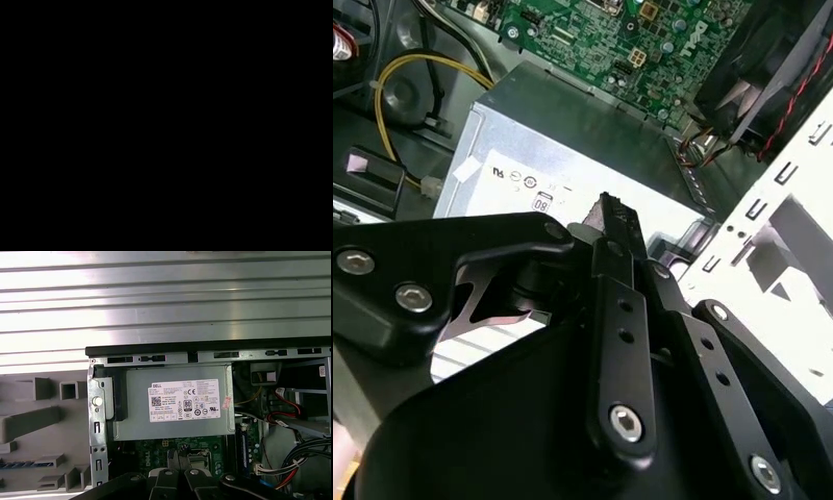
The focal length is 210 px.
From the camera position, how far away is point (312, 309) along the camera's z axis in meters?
0.390

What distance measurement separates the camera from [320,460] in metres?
0.377

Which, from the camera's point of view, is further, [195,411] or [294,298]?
[294,298]

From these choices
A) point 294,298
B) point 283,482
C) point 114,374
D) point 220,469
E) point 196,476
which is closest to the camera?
point 196,476

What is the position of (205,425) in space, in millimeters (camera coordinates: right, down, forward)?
(44, 52, 223)

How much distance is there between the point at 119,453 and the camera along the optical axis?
0.277 metres

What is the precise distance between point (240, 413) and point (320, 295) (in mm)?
277

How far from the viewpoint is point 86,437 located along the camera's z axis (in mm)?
369

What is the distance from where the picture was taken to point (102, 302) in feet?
1.252

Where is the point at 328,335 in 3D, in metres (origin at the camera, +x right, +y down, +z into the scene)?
(0.313, -0.082, 0.387)

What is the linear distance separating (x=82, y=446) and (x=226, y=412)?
0.272m

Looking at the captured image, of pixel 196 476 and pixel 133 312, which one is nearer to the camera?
pixel 196 476

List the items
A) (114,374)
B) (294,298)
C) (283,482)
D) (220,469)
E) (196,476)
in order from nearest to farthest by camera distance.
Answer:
(196,476) < (114,374) < (283,482) < (220,469) < (294,298)

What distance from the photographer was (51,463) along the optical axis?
35.1 centimetres

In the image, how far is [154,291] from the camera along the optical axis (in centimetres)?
38.5

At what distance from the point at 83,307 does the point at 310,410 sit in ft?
1.360

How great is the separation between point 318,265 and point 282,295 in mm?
89

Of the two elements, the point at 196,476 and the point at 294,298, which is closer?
the point at 196,476

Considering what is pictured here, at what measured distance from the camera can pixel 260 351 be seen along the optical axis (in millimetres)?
217

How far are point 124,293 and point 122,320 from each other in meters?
0.052

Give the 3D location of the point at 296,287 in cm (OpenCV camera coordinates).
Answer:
(25.4, -17.5, 39.0)

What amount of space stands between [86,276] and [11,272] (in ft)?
0.455

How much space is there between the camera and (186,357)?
21.5 cm
